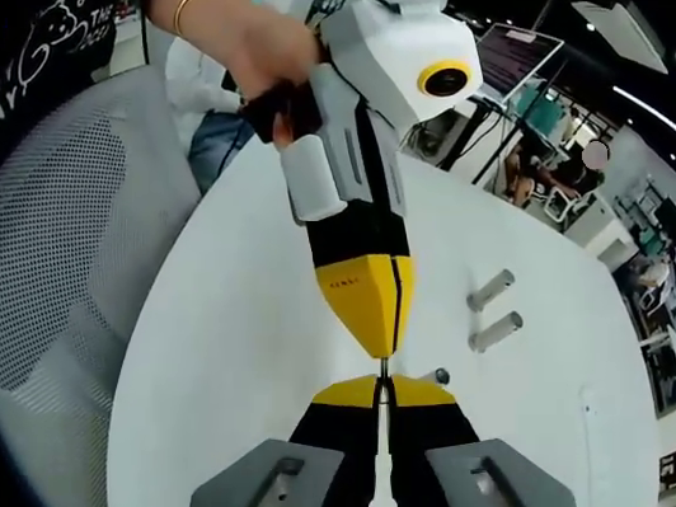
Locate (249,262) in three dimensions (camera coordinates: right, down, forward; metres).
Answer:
(-0.085, 0.008, 0.249)

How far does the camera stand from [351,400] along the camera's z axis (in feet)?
0.281

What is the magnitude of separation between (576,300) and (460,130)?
1.823m

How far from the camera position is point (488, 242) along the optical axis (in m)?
0.398

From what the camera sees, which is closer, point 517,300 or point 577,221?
point 517,300

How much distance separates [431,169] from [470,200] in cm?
9.8

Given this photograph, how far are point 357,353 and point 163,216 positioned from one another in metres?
0.238

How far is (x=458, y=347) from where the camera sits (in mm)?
253

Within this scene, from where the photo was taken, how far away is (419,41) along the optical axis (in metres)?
0.083

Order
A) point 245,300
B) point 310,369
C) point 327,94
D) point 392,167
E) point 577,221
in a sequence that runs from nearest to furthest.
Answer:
point 327,94, point 392,167, point 310,369, point 245,300, point 577,221

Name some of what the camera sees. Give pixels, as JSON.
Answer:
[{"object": "thin cotter pin", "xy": [384, 376]}]

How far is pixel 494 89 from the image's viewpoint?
0.461 metres

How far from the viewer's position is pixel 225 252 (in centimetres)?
24.6

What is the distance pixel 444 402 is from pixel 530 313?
355mm

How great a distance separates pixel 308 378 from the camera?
0.197 m

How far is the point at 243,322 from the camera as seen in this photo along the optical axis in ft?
0.692

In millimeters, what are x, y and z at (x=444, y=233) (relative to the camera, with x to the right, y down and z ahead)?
(153, -30, 369)

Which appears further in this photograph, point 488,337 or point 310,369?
point 488,337
